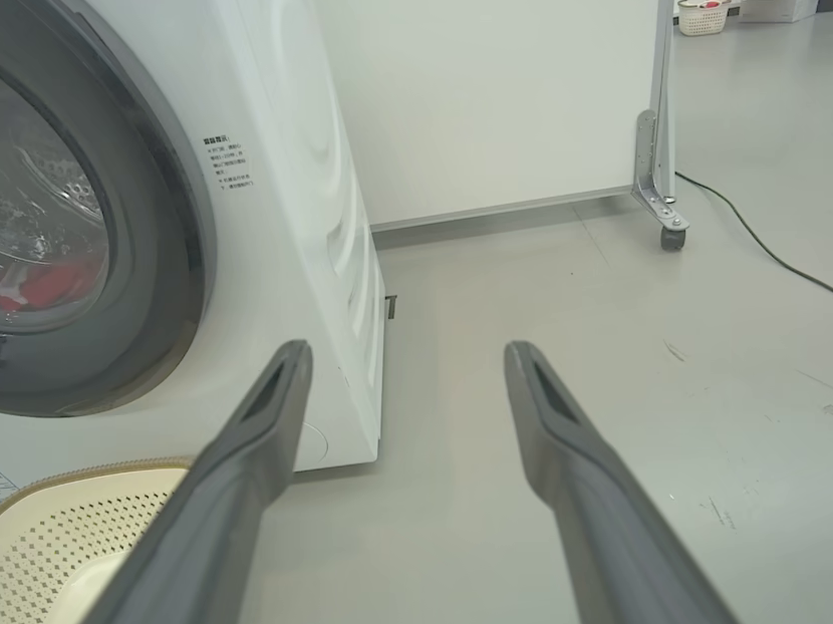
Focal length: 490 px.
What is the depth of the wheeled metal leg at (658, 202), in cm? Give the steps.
Physical span ≈ 24.2 cm
Edge pixels: (636, 128), (672, 249)
Apparent span = √((672 − 636)² + (249 − 128)²) = 126 px
Depth = focal length × physical span / apparent span = 490 × 24.2 / 126 = 94.1 cm
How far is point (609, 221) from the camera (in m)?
1.038
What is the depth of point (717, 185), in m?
1.065
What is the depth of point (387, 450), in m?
0.659
